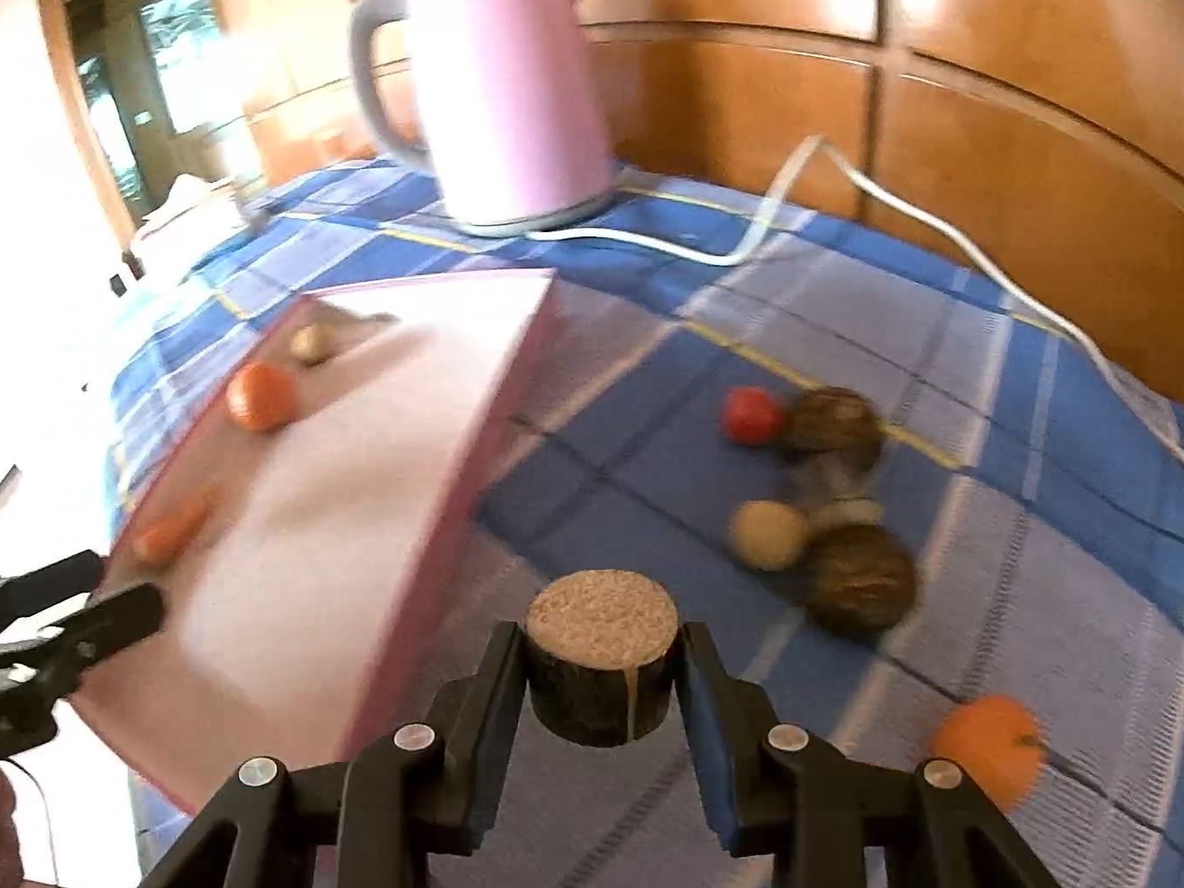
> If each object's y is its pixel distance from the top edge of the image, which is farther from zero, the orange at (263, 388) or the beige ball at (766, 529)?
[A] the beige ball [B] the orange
[A]
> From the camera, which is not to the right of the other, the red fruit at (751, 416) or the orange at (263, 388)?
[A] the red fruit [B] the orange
[B]
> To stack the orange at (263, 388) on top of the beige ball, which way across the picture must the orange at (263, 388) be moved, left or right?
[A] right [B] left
[A]
